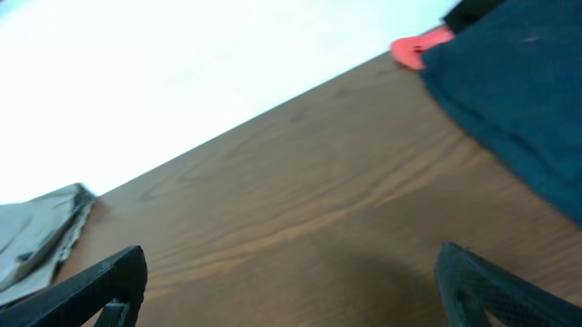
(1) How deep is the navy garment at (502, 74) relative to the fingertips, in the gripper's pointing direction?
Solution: 25.8cm
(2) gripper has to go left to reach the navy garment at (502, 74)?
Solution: no
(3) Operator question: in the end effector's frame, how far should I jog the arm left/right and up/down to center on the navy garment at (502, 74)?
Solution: right 23.0cm and up 2.7cm
